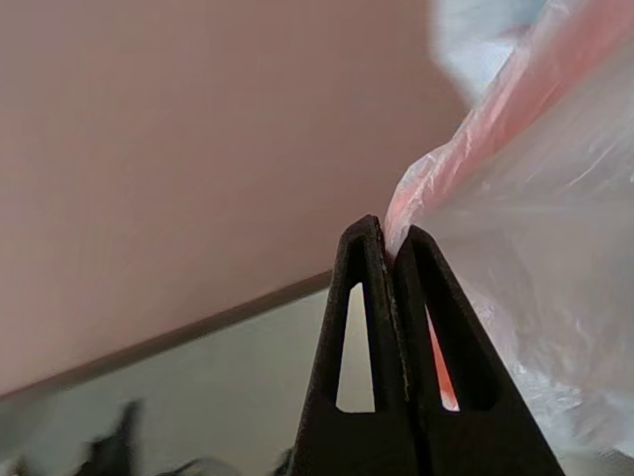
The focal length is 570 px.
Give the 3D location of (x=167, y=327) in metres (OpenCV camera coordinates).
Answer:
(-0.189, 0.114, 0.718)

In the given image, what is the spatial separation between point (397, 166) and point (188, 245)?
281mm

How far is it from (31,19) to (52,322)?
1.093 feet

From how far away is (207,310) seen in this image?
28.52 inches

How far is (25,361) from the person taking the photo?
68.5cm

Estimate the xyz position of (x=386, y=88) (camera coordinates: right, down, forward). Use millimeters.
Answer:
(86, -184, 695)

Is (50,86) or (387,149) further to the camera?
(387,149)

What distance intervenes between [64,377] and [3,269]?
0.151 m

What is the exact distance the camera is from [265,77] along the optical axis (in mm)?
652

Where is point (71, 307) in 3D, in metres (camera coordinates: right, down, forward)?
(-0.291, 0.082, 0.676)

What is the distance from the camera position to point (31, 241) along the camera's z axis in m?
0.637

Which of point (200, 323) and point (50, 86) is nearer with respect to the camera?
point (50, 86)

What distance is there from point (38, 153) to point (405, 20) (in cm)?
44.0

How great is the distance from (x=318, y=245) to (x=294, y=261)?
0.037 metres

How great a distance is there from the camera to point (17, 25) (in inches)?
22.20

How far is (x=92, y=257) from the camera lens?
0.661 m

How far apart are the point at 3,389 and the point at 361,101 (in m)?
0.546

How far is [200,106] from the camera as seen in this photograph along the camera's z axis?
0.640m

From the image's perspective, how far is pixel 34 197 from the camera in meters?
0.623

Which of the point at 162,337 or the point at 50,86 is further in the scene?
the point at 162,337

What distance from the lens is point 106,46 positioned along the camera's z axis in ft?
1.943
